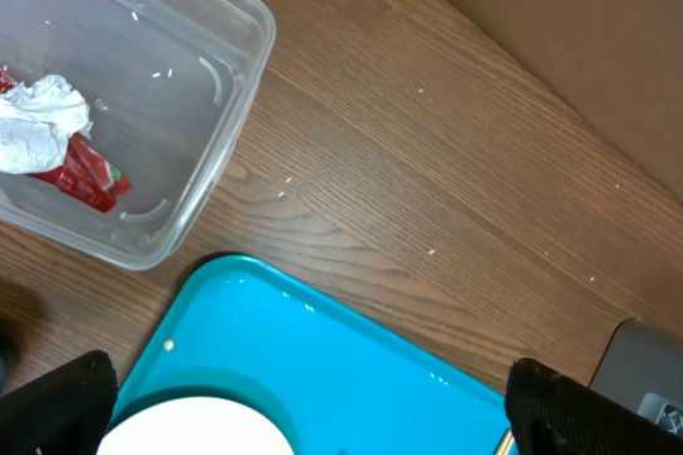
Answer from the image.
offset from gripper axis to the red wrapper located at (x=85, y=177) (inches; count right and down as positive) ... [-6.5, 1.0]
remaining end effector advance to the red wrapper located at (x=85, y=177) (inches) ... 8.3
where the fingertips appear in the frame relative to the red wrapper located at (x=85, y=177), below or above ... below
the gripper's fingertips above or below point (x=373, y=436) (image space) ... above
